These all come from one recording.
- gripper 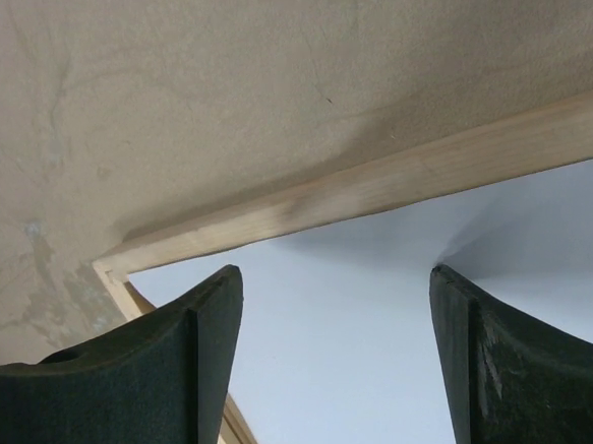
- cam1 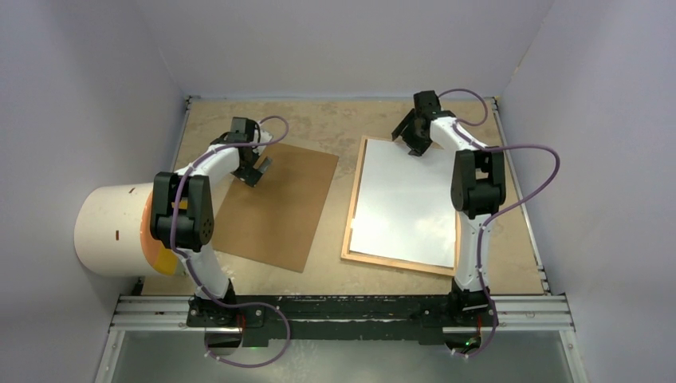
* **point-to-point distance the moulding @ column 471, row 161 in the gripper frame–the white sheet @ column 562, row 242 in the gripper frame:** 0.040 m
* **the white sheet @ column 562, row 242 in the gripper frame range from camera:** 0.133 m
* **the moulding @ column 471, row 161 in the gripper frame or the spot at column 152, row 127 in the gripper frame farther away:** the spot at column 152, row 127 in the gripper frame
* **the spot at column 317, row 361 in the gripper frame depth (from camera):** 0.212 m
